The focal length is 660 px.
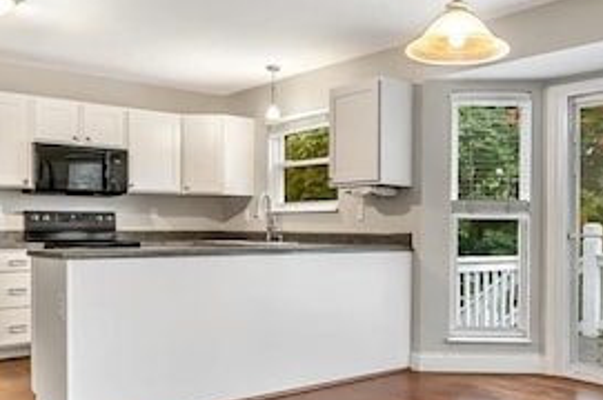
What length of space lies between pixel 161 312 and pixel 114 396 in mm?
481

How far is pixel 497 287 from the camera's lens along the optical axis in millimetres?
4740

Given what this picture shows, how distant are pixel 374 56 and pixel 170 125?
218cm

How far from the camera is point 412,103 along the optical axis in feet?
16.0

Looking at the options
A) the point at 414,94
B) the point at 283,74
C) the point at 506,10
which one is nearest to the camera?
the point at 506,10

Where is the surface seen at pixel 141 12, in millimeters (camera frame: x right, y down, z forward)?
(-992, -1194, 4465)

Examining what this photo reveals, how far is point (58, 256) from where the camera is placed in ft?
11.6

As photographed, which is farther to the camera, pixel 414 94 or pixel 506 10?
pixel 414 94

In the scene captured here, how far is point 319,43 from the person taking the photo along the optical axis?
5029mm

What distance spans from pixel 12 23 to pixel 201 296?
2.40 meters

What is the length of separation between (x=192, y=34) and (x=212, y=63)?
0.81 m

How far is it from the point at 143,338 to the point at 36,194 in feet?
9.11

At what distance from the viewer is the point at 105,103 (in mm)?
6373

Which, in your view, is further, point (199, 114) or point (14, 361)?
point (199, 114)

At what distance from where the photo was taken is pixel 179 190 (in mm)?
6431

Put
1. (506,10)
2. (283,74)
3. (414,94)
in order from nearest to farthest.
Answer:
(506,10) → (414,94) → (283,74)

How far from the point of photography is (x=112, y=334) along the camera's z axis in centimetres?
354

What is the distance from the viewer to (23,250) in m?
5.52

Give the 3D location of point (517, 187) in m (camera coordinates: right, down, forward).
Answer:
(1.57, -0.09, 4.65)

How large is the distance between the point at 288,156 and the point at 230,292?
2.63 meters

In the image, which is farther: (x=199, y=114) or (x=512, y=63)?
(x=199, y=114)

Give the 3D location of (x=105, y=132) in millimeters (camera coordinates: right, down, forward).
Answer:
(-1649, -578, 6046)

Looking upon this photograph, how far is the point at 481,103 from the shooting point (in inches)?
187
